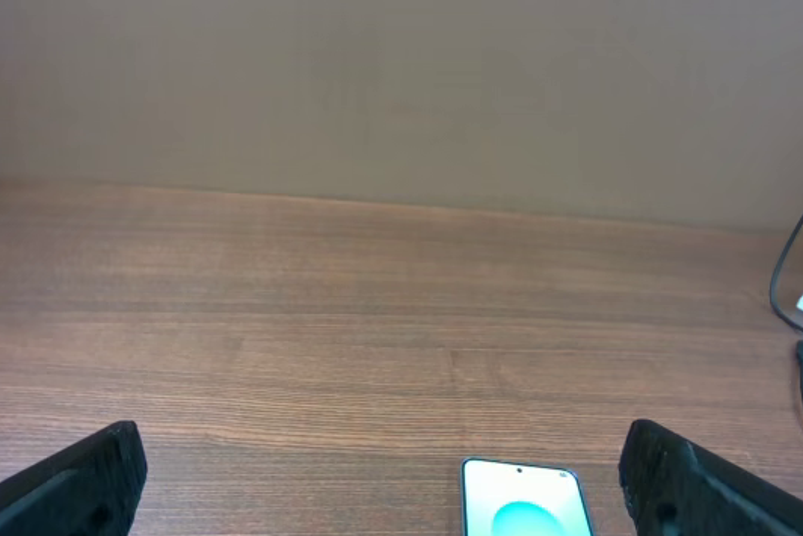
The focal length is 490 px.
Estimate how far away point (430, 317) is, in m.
0.426
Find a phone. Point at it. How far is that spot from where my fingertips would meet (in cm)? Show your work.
Where the fingertips would meet: pixel (380, 446), depth ≈ 9.5 cm
Phone: pixel (524, 500), depth ≈ 27.0 cm
Ahead = object depth - fingertip depth = 27.0 - 9.5 = 17.5 cm
Right of the fingertips ≈ 7.8 cm
Down from the fingertips ≈ 9.3 cm
Distance = sqrt(ahead^2 + right^2 + down^2) = sqrt(17.5^2 + 7.8^2 + 9.3^2) = 21.3 cm
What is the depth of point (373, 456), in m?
0.298
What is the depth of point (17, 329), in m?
0.366
